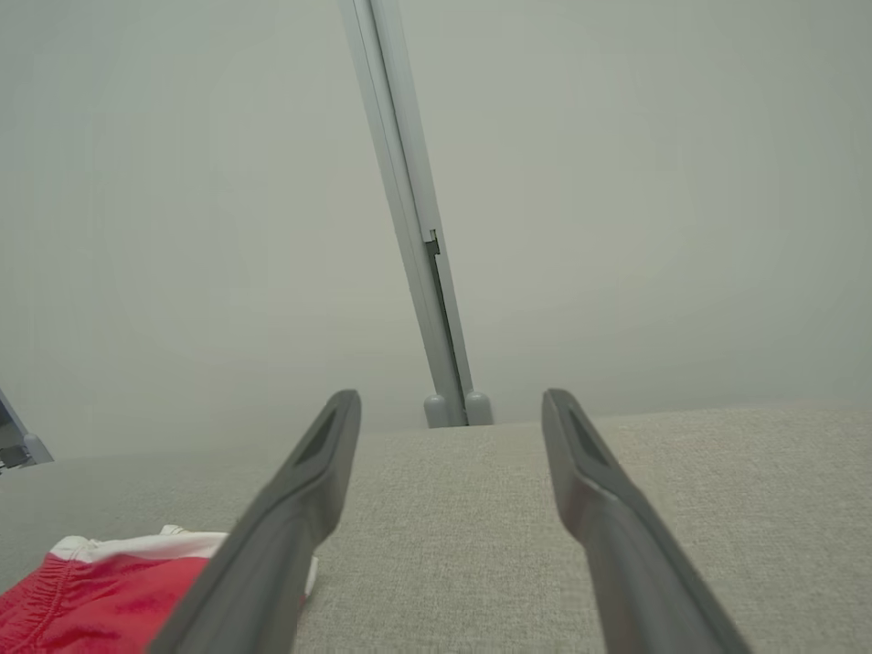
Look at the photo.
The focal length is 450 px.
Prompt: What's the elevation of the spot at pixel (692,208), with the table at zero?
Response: Around 5.5in.

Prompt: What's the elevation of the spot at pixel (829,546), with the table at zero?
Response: Around 0.0in.

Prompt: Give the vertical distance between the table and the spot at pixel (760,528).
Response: Around 0.0in.

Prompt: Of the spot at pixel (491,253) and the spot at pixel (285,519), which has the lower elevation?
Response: The spot at pixel (491,253).

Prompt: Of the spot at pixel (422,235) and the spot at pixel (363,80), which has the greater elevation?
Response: The spot at pixel (363,80).

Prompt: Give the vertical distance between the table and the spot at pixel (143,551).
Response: Around 1.6in.

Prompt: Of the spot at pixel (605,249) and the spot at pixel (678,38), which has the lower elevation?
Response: The spot at pixel (605,249).

